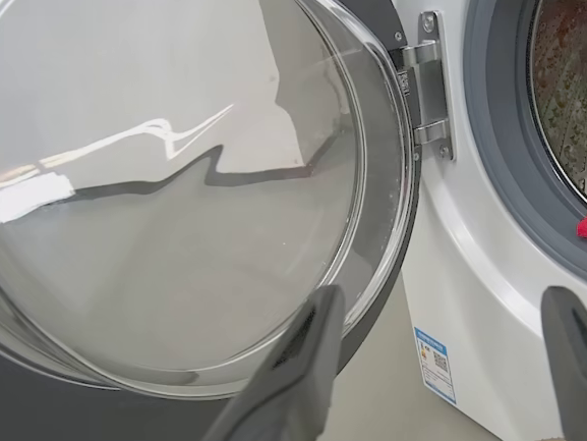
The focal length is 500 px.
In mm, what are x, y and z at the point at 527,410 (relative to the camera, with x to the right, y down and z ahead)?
(269, 225, 527)

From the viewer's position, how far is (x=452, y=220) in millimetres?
537

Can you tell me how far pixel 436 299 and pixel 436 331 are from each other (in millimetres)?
58

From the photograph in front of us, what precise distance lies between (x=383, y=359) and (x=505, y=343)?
1.278 ft

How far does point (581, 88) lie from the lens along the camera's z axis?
0.666m

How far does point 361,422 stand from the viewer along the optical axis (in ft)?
2.470

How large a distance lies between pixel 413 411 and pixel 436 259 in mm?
301

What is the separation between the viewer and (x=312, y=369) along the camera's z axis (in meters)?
0.086

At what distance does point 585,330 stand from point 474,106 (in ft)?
1.372

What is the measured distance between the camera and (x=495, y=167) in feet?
1.519

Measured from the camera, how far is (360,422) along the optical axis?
0.754 m

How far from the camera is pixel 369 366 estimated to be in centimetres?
86.6

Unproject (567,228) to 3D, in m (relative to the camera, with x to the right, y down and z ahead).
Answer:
(0.256, 0.006, 0.431)

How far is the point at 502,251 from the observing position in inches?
19.43

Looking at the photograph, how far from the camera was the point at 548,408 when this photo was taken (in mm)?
491

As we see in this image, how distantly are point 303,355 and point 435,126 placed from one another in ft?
1.485

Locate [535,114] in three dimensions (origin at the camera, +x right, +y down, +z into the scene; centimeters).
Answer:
(24.9, -11.4, 48.9)
